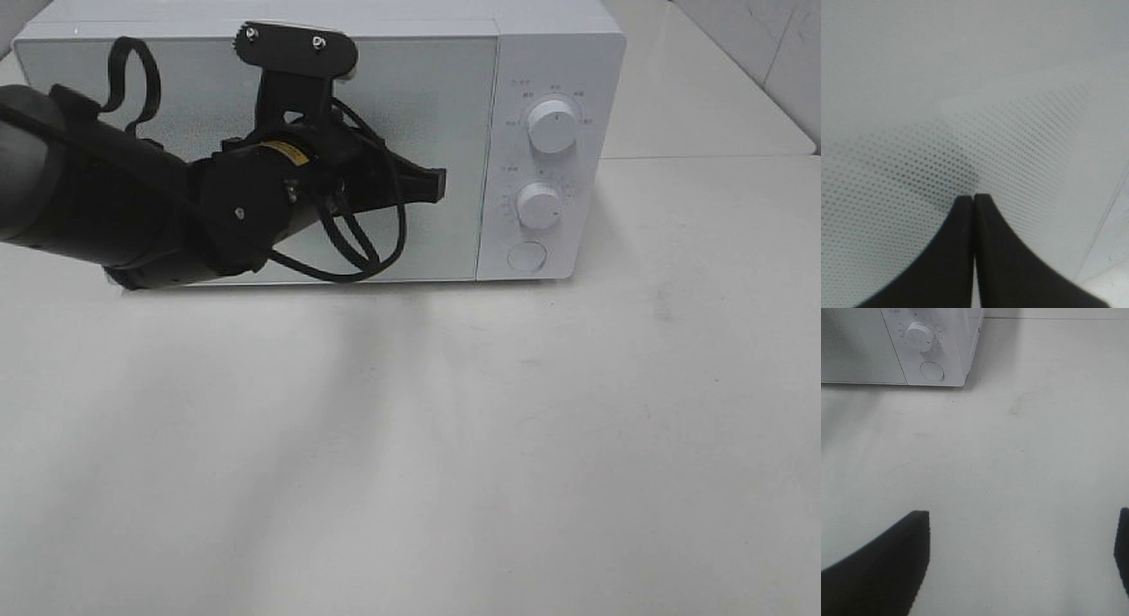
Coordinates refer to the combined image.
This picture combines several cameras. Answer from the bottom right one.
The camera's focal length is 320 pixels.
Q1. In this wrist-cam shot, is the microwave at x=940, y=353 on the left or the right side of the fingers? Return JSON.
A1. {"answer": "left"}

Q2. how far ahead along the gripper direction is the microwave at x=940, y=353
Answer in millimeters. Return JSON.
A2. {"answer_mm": 389}

